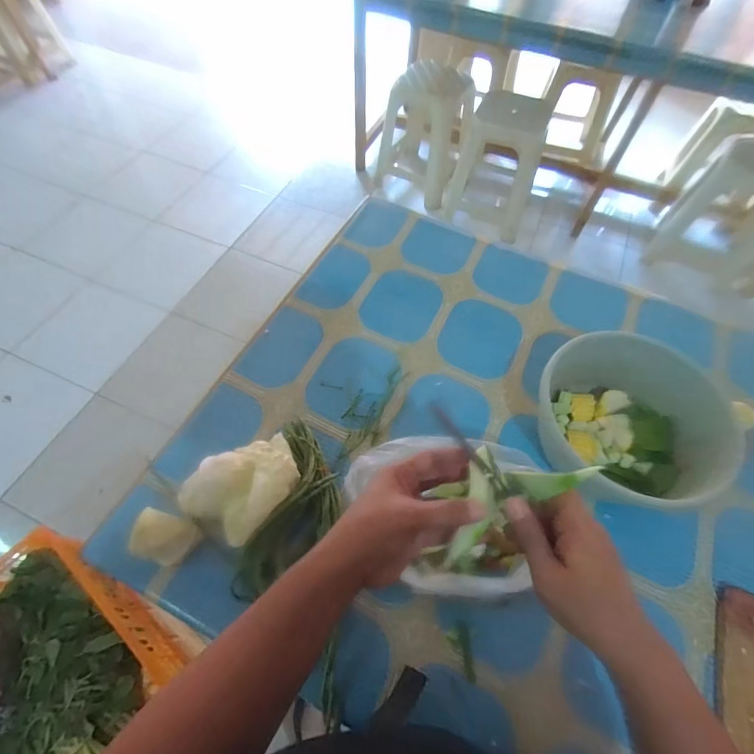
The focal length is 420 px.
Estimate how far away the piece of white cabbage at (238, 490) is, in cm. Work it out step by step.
Opposite edges: (281, 433), (200, 522)
Physical size ≈ 15.7 cm
Apparent size = sqrt((281 - 200)^2 + (522 - 433)^2) = 120 px
Depth = focal length * physical size / apparent size = 420 * 15.7 / 120 = 55.0 cm
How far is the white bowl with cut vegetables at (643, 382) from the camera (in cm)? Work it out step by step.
Opposite edges: (538, 431), (745, 432)
Physical size ≈ 28.8 cm
Apparent size = sqrt((745 - 538)^2 + (432 - 431)^2) = 207 px
Depth = focal length * physical size / apparent size = 420 * 28.8 / 207 = 58.4 cm
